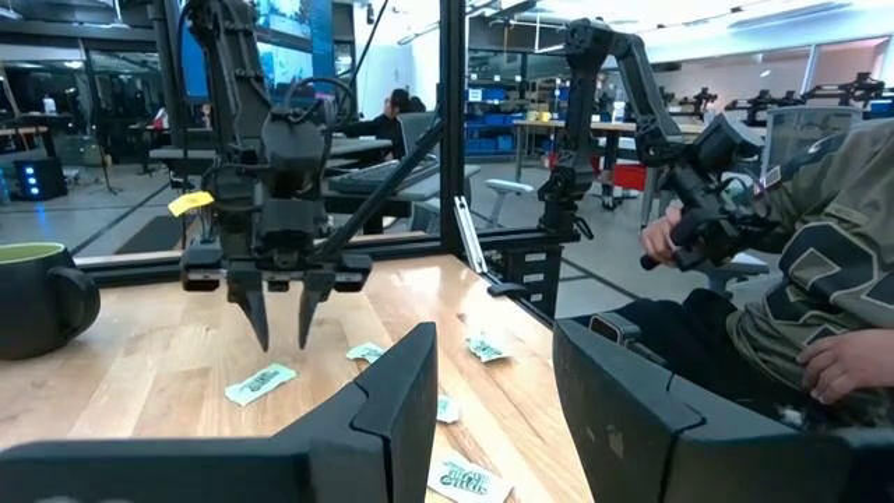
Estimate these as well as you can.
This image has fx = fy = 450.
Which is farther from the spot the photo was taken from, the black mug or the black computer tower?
black computer tower
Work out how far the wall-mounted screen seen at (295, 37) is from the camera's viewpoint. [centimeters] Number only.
139.7
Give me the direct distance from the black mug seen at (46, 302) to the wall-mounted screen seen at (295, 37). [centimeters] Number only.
119.5
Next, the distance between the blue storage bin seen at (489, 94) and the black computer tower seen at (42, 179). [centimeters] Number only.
472.7
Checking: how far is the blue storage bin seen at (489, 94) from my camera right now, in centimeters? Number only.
509.3
